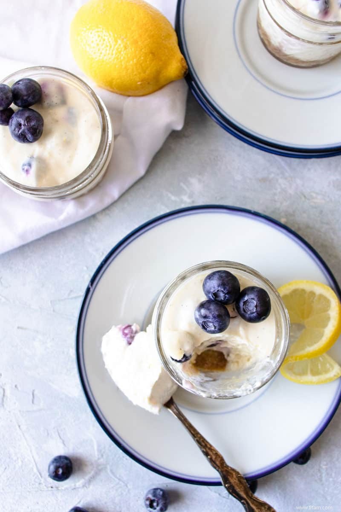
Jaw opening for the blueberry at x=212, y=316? Around 1.8cm.
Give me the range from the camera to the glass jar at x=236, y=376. Around 40.6cm.
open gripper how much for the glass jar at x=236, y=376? Around 7.2cm.
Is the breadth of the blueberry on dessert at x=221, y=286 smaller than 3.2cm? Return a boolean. True
